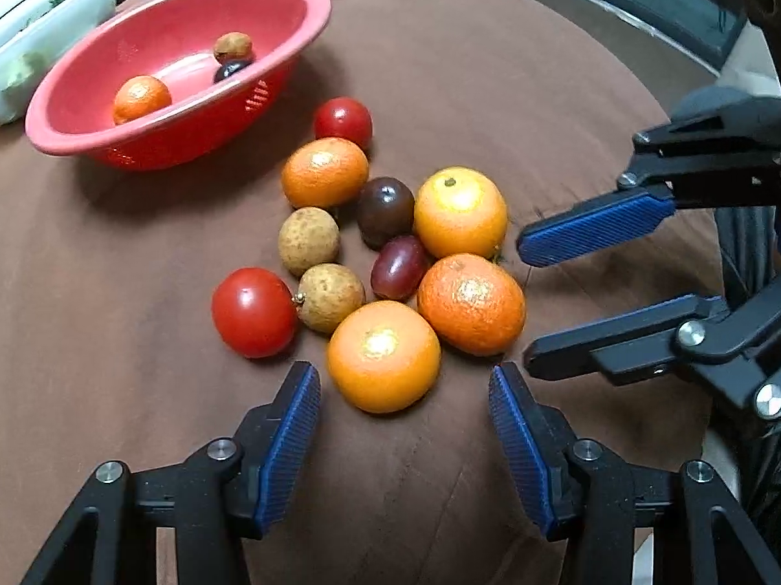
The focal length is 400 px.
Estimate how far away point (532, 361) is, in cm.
10.9
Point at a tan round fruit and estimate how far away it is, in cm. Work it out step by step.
Position in the image: (330, 292)
Opposite edges: (300, 319), (352, 271)
Apparent size = sqrt((352 - 300)^2 + (319 - 271)^2) = 71 px
True size ≈ 2.5 cm
Depth = focal length * true size / apparent size = 400 * 2.5 / 71 = 14.1 cm
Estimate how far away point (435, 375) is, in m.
0.128
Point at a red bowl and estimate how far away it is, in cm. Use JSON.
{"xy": [165, 39], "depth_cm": 22.5}
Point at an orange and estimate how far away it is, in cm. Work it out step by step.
Position in the image: (384, 353)
Opposite edges: (337, 388), (429, 326)
Apparent size = sqrt((429 - 337)^2 + (388 - 326)^2) = 111 px
True size ≈ 3.5 cm
Depth = focal length * true size / apparent size = 400 * 3.5 / 111 = 12.6 cm
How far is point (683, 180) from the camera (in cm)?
11.3
